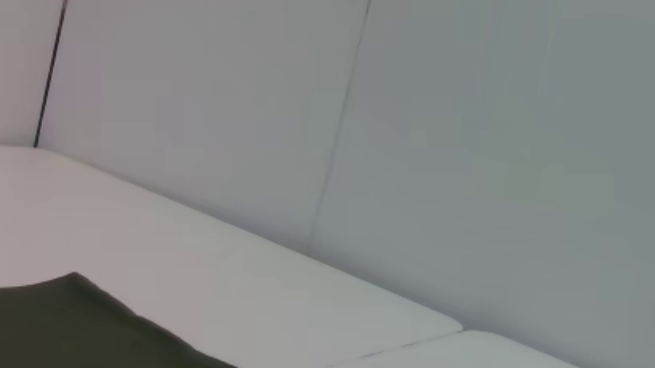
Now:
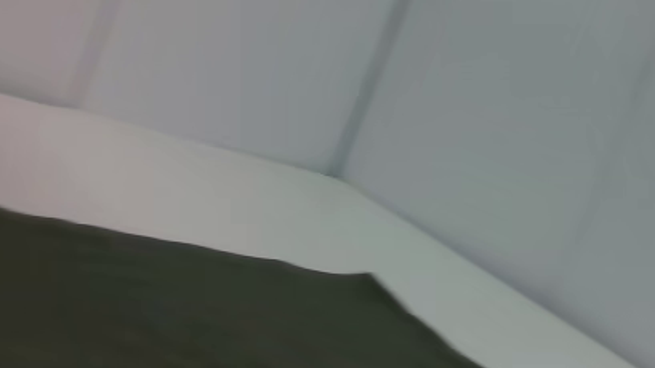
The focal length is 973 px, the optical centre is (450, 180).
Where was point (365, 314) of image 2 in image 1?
[72, 332]
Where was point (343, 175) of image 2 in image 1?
[44, 142]
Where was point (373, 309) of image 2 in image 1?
[84, 322]
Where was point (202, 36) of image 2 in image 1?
out of view
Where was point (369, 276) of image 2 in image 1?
[76, 277]
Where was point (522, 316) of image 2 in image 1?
[283, 273]
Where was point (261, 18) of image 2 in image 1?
out of view
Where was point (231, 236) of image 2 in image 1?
out of view
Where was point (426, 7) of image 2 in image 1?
out of view
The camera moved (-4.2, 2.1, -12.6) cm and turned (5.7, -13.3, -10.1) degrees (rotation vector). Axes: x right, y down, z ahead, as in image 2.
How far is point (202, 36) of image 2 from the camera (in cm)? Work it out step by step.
Same point in image 1: out of view, so can't triangulate
Depth: about 113.4 cm
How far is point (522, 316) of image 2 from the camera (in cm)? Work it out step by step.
Same point in image 1: (283, 273)
Lens distortion: small
Corrected for the turn = (283, 273) rotated by (-5.7, 13.3, 10.1) degrees = (487, 359)
Parallax in y = 359 - 316 = 43 px
Pixels from centre = 359 - 180 = 179 px
Depth = (focal length * move down - pixels from centre * move ahead) / parallax = (973 * 2.1 - 179 * (-12.6)) / 43 = (2043.3 - (-2255.4)) / 43 = 4298.7 / 43 = 100.0 cm
